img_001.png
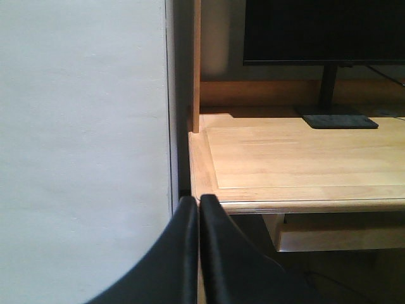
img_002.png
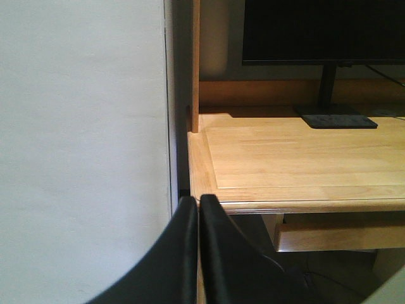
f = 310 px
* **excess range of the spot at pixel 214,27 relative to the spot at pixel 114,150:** 6.2 in
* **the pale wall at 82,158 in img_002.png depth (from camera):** 31.0 in
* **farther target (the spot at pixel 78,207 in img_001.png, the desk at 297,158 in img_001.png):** the spot at pixel 78,207 in img_001.png
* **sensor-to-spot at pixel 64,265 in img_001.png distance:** 33.0 in
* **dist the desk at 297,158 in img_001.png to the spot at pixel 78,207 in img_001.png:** 22.7 in
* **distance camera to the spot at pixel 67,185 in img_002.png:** 32.2 in
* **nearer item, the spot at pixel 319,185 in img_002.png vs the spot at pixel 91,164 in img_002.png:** the spot at pixel 319,185 in img_002.png
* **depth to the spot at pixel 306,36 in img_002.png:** 30.5 in
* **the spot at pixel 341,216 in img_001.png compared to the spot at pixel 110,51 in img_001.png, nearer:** the spot at pixel 341,216 in img_001.png
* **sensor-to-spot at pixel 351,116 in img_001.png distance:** 34.3 in
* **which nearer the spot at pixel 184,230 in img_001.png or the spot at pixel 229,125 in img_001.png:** the spot at pixel 184,230 in img_001.png
